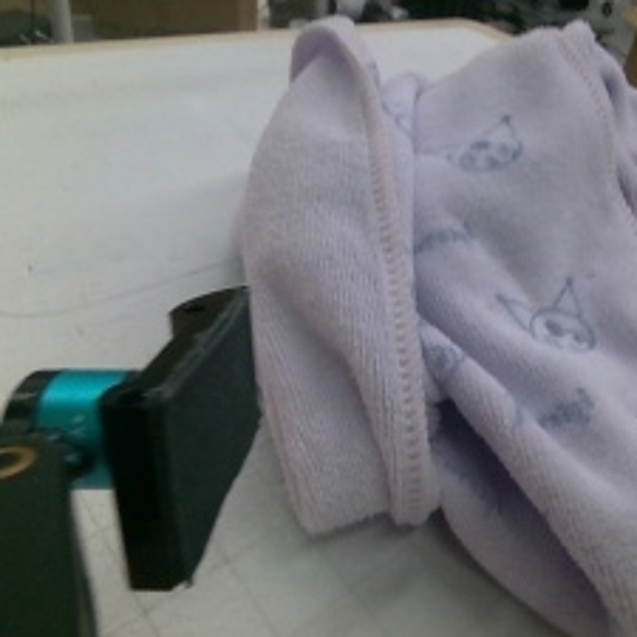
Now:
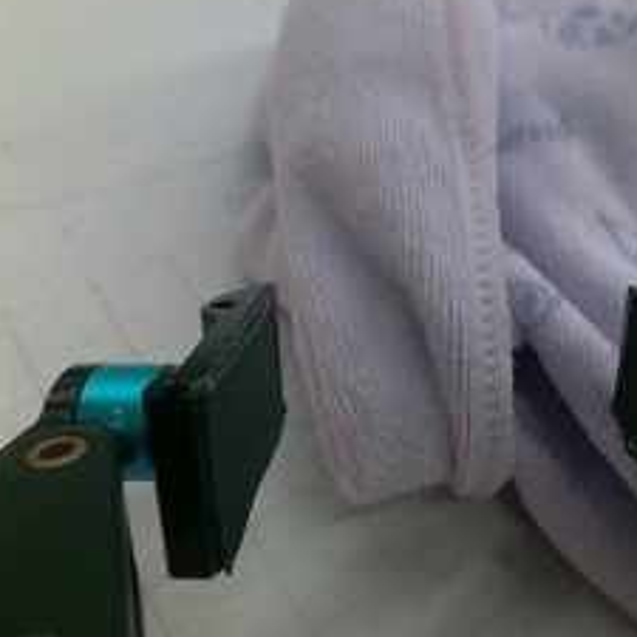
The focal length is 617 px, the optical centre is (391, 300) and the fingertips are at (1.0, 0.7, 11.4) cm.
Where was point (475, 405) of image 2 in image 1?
[398, 442]
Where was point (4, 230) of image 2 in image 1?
[30, 334]
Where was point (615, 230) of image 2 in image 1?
[511, 306]
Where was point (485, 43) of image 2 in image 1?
[401, 174]
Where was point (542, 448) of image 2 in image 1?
[461, 480]
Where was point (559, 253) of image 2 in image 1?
[464, 325]
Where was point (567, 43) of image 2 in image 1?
[466, 170]
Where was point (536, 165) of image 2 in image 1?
[445, 261]
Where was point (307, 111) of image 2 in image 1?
[269, 230]
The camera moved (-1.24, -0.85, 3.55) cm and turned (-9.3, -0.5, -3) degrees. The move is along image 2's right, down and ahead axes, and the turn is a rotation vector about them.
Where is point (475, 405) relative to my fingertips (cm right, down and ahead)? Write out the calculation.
Match in image 1: (398, 442)
Lens distortion: small
With the camera's turn undone = (398, 442) rotated by (9.3, 0.5, 3) degrees = (398, 340)
Parallax in x = 398 - 475 = -77 px
Pixels from centre = 398 - 391 = 7 px
Depth = (focal length * move right - pixels from centre * move ahead) / parallax = (617 * (-1.24) - 7 * 3.55) / (-77) = (-765.08 - 24.85) / (-77) = -789.93 / (-77) = 10.3 cm
Right of the camera = (x - centre x) * depth / focal length = (475 - 391) * 10.3 / 617 = 1.4 cm
Down from the camera = (y - centre y) * depth / focal length = (405 - 300) * 10.3 / 617 = 1.8 cm
Offset = (right, down, depth) - fingertips = (1.4, 1.8, 10.3) - (1.0, 0.7, 11.4) = (0.4, 1.1, -1.1) cm
Between the fingers? yes
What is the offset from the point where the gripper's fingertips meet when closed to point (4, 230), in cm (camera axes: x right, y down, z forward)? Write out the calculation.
Match in image 1: (30, 334)
Lens distortion: small
With the camera's turn undone = (30, 334) rotated by (9.3, 0.5, 3) degrees = (36, 215)
Parallax in x = 36 - 4 = 32 px
Pixels from centre = 36 - 391 = -355 px
Depth = (focal length * move right - pixels from centre * move ahead) / parallax = (617 * (-1.24) - (-355) * 3.55) / 32 = (-765.08 - (-1260.25)) / 32 = 495.17 / 32 = 15.5 cm
Right of the camera = (x - centre x) * depth / focal length = (4 - 391) * 15.5 / 617 = -9.7 cm
Down from the camera = (y - centre y) * depth / focal length = (230 - 300) * 15.5 / 617 = -1.8 cm
Offset = (right, down, depth) - fingertips = (-9.7, -1.8, 15.5) - (1.0, 0.7, 11.4) = (-10.7, -2.5, 4.1) cm
Between the fingers? no
